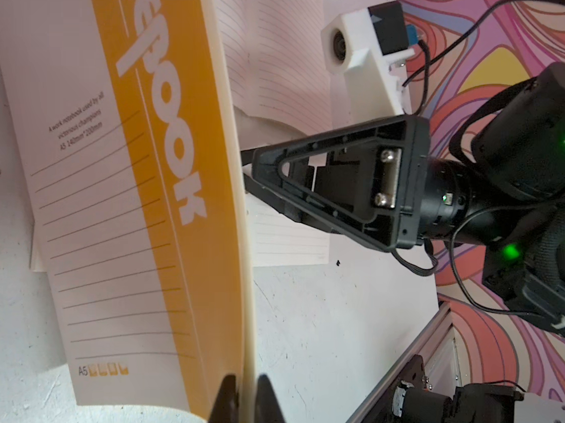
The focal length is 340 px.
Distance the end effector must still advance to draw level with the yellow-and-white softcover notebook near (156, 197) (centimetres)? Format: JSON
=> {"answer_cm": 4.0}
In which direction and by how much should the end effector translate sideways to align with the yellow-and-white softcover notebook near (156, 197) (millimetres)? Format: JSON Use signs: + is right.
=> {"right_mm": -29}
